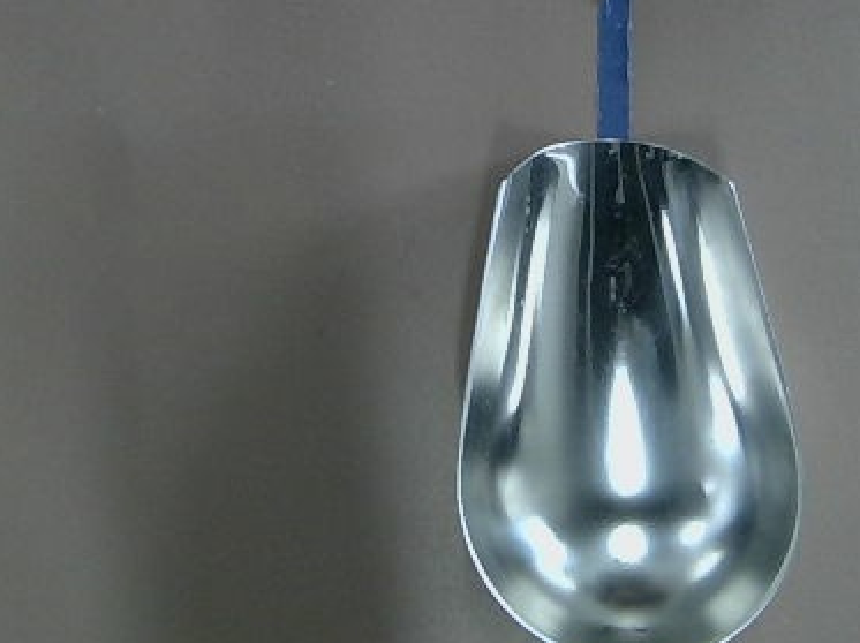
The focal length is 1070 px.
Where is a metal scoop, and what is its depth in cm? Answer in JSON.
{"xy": [625, 443], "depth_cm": 31.5}
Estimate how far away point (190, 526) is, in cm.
34.6
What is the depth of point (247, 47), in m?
0.340
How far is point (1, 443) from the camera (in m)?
0.348
